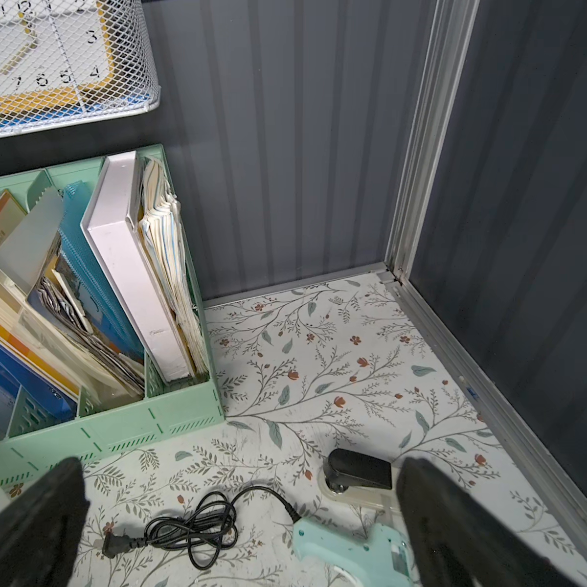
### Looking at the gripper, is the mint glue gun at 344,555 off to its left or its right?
right

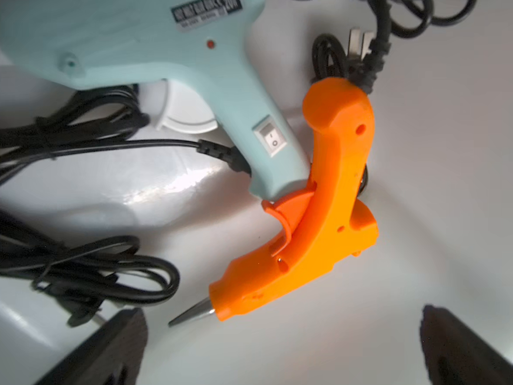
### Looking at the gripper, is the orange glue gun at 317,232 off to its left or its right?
right

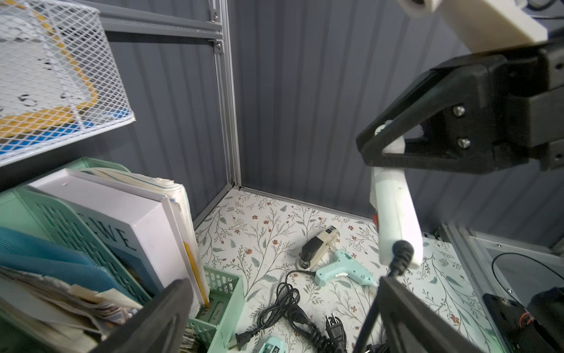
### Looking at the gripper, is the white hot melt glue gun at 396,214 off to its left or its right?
right

